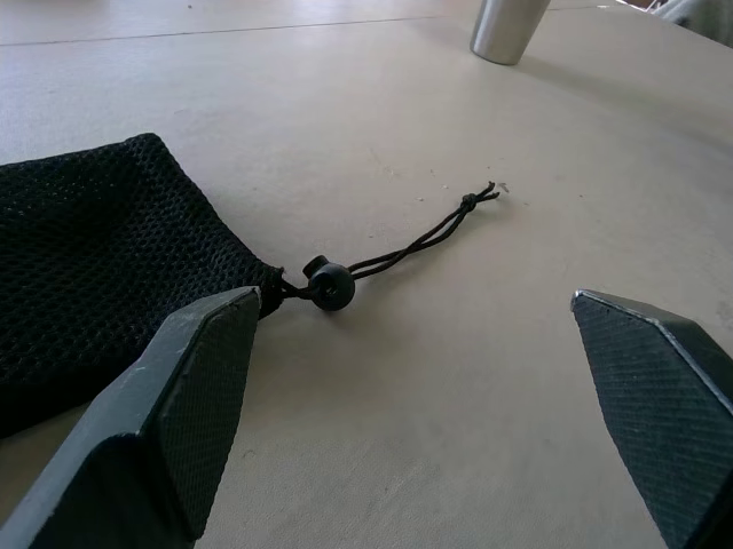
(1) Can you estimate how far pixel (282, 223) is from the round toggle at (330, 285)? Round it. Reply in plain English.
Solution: As the crow flies, the round toggle at (330, 285) to pixel (282, 223) is 0.04 metres.
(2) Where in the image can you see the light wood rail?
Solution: This image doesn't seem to have a light wood rail in it.
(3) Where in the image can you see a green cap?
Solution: I don't see a green cap.
